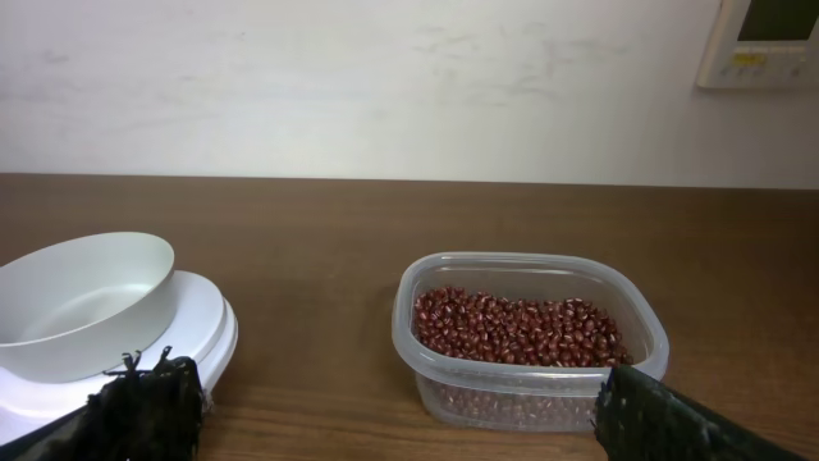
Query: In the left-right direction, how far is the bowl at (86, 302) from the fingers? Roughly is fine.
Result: left: 25 cm
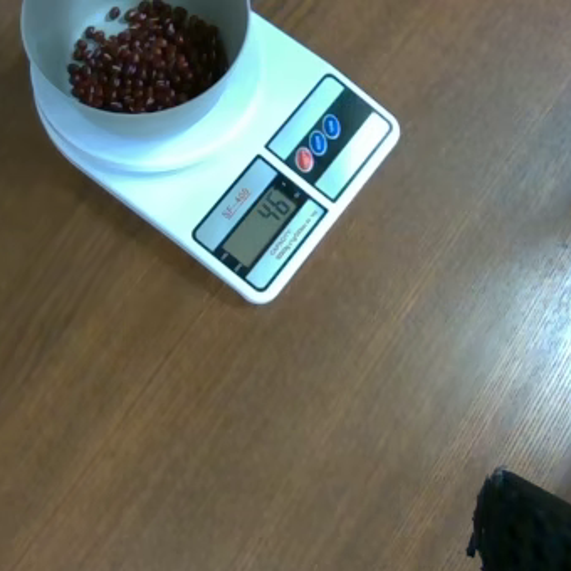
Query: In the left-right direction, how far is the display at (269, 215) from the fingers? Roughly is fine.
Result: right: 2 cm
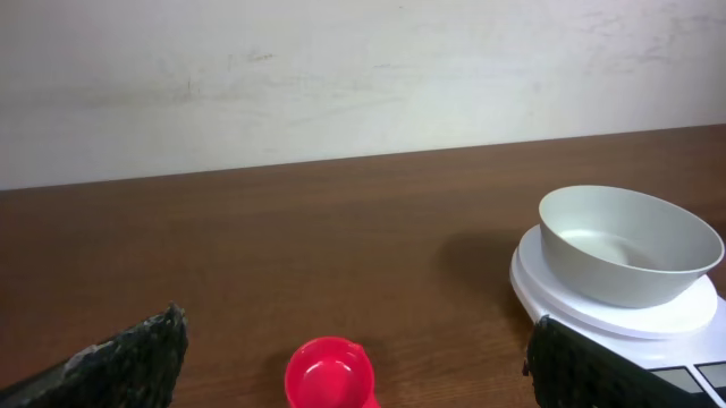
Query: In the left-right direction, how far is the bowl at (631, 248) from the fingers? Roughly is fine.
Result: right: 24 cm
